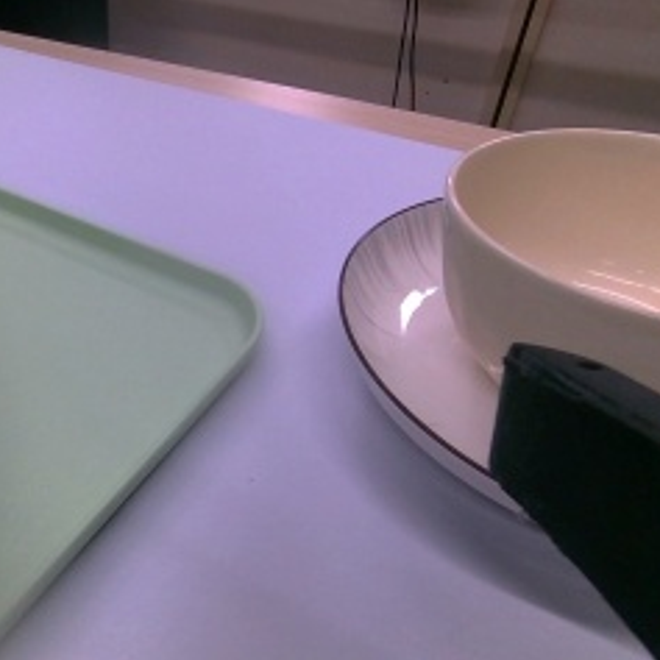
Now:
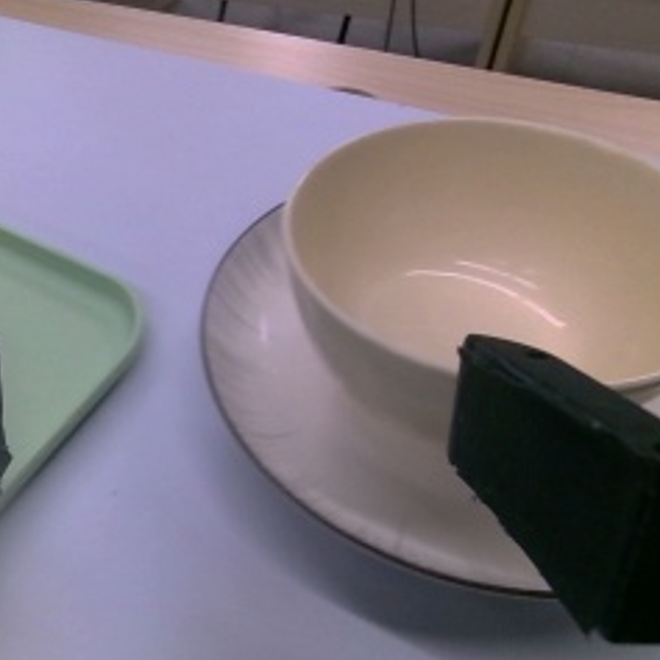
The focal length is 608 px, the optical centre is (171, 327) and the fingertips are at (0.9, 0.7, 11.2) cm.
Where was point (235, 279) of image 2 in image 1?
[359, 278]
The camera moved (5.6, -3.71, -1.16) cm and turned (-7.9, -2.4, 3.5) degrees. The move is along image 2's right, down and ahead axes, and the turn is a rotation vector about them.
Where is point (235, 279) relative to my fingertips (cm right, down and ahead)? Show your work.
In image 1: (359, 278)
Lens distortion: small
With the camera's turn undone = (359, 278) rotated by (7.9, 2.4, -3.5) degrees = (386, 178)
Parallax in x = 386 − 235 = 151 px
Pixels from centre = 386 − 171 = 215 px
Depth = (focal length × move right − pixels from centre × move ahead) / parallax = (608 × 5.6 − 215 × (-1.16)) / 151 = (3404.8 − (-249.4)) / 151 = 3654.2 / 151 = 24.2 cm
Right of the camera = (x − centre x) × depth / focal length = (235 − 171) × 24.2 / 608 = 2.5 cm
Down from the camera = (y − centre y) × depth / focal length = (279 − 327) × 24.2 / 608 = -1.9 cm
Offset = (right, down, depth) − fingertips = (2.5, -1.9, 24.2) − (0.9, 0.7, 11.2) = (1.6, -2.6, 13.0) cm
If I closed now, would that point be between the fingertips? no
